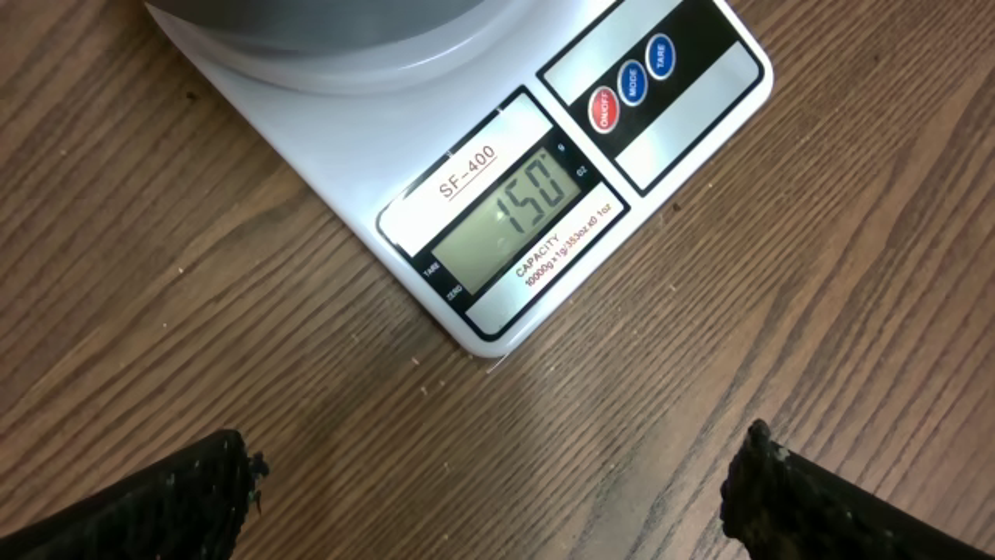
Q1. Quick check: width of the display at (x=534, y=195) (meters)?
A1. Best guess: 0.019 m.

